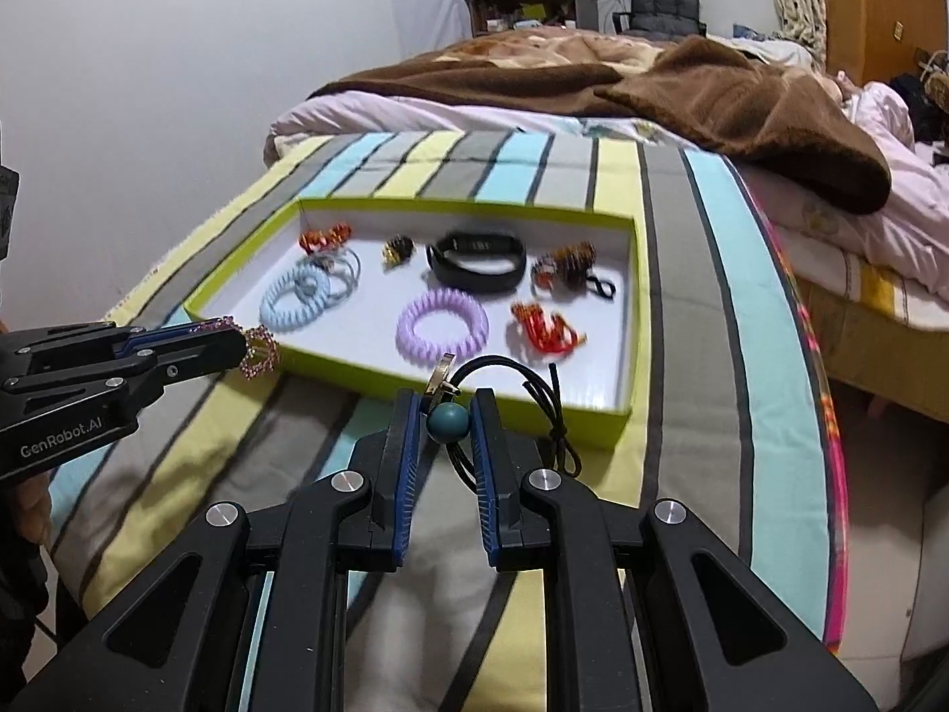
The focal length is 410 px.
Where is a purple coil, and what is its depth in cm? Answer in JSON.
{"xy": [452, 301], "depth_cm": 24.9}
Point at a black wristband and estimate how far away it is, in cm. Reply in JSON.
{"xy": [504, 247], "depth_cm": 28.0}
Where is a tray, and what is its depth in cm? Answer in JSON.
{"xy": [597, 418], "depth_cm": 15.5}
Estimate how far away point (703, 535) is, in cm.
5.6
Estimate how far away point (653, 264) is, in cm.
25.7
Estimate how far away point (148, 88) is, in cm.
92.2
